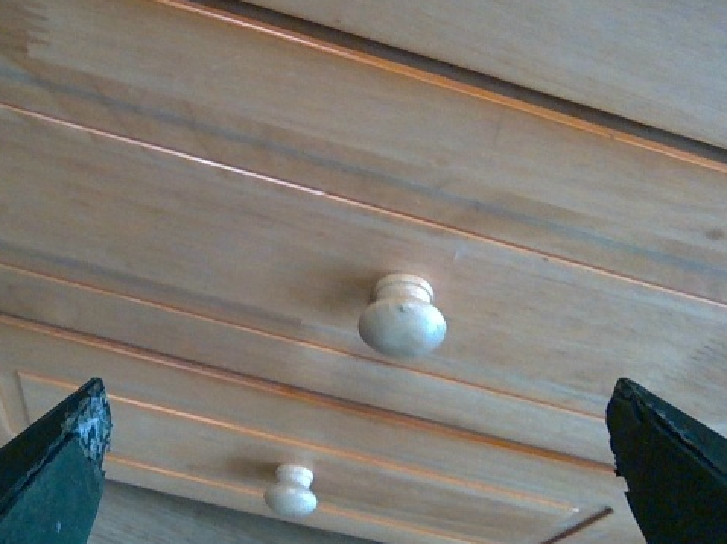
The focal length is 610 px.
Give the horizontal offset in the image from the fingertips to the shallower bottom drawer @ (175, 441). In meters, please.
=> 0.068 m left, more or less.
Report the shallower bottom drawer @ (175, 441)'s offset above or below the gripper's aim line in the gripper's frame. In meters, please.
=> It's 0.153 m down in the gripper's frame.
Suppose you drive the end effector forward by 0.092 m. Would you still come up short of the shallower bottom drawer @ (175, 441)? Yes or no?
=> Yes
